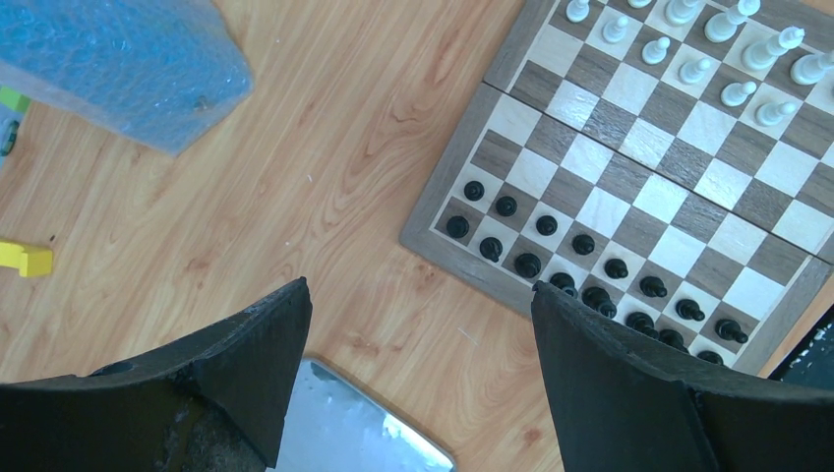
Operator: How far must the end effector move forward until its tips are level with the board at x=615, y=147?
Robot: About 17.3 centimetres.
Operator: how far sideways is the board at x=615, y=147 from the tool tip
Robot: 14.3 centimetres right, roughly.
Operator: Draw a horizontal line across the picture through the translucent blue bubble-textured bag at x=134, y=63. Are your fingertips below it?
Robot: Yes.
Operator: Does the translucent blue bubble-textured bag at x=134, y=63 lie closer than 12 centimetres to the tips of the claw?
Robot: no
